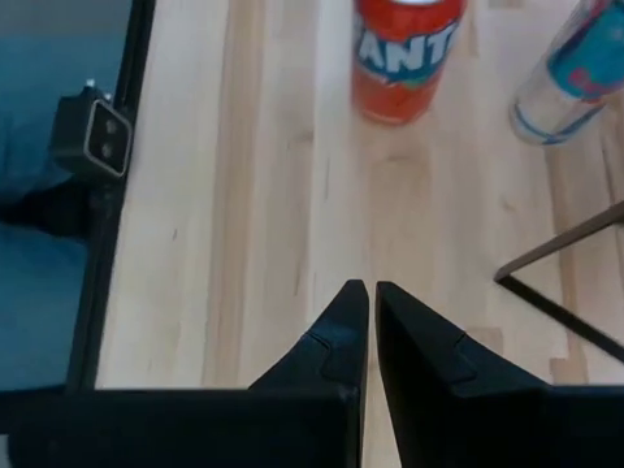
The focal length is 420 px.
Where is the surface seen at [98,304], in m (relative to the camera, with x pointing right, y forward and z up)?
(-0.150, 0.308, -0.050)

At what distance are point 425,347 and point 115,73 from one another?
0.395 m

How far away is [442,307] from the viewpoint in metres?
0.288

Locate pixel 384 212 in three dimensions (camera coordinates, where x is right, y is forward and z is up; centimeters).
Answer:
(5.3, 30.8, 1.6)

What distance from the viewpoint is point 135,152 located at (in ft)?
1.101

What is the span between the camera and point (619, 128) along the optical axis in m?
0.311

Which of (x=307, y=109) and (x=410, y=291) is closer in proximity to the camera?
(x=410, y=291)

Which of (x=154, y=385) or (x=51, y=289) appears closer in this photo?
(x=154, y=385)

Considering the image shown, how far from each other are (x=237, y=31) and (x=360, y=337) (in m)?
0.347

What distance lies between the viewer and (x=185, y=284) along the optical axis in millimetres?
307

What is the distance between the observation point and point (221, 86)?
34.5cm

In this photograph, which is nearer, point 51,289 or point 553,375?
point 553,375

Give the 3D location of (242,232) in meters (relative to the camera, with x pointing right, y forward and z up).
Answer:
(-0.050, 0.313, 0.002)

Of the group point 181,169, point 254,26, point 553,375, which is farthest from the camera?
point 254,26

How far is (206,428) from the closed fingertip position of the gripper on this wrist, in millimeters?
78

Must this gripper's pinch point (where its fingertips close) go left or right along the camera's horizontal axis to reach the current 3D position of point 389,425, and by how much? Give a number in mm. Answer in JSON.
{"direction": "right", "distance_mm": 33}

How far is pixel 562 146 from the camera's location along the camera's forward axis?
0.311m

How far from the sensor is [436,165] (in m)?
0.314

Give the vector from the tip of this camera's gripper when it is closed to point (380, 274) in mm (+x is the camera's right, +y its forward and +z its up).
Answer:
(31, 189, -11)

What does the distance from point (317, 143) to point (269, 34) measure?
0.357 ft

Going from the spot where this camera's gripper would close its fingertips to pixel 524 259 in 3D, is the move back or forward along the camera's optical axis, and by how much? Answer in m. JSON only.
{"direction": "forward", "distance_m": 0.138}

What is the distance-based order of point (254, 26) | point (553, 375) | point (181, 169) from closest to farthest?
point (553, 375) < point (181, 169) < point (254, 26)

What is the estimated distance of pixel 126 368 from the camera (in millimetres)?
295

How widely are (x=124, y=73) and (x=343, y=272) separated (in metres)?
0.242

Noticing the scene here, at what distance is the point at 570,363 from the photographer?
0.893ft

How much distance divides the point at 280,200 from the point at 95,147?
0.128 metres

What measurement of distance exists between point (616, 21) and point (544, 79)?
0.064m
